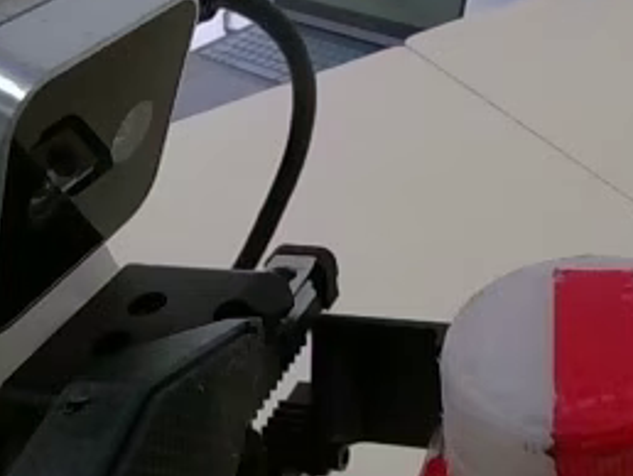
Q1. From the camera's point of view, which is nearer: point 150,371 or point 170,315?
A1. point 150,371

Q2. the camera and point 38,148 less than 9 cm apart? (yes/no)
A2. no

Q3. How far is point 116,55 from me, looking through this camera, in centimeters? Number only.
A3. 13.1

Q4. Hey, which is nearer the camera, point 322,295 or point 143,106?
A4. point 143,106

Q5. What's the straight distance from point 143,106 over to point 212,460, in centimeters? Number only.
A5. 6.9

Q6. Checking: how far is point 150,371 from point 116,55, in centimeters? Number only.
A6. 5.9

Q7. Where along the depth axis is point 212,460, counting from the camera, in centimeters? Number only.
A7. 8.9

